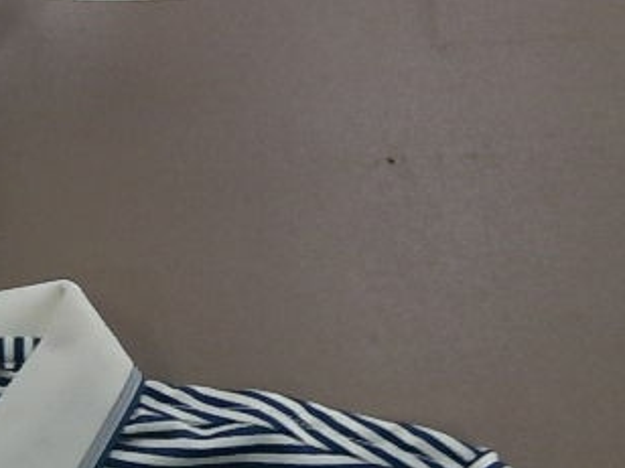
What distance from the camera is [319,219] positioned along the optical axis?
33.8 centimetres

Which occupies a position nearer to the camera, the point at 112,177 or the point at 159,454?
the point at 159,454

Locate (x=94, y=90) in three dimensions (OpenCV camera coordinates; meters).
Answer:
(-0.083, -0.055, 0.354)

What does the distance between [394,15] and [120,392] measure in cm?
18.3

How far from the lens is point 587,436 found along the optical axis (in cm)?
31.3

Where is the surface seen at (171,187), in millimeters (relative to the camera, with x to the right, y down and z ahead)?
(-51, -17, 340)

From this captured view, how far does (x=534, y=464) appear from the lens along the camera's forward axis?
0.31 meters

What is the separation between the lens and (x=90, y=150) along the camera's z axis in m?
0.34

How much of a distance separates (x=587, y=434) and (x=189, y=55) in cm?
19.7

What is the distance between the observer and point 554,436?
31.2cm

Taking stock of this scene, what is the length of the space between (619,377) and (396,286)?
78mm

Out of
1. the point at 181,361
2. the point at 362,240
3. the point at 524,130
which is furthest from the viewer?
the point at 524,130

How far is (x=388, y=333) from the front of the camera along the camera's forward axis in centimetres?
32.3

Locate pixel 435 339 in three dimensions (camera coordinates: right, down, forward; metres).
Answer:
(0.041, 0.036, 0.323)

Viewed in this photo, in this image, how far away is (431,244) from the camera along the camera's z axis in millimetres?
338

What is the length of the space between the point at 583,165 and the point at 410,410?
11.3cm

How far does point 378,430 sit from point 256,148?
11.3 centimetres

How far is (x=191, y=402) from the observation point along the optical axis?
30.4 cm

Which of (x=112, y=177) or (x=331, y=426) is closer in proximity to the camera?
(x=331, y=426)

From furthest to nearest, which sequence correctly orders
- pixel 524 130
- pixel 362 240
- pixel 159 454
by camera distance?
pixel 524 130 > pixel 362 240 > pixel 159 454

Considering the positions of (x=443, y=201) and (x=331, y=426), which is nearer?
(x=331, y=426)

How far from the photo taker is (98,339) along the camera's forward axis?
30.1 centimetres

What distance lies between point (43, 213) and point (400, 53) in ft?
0.49
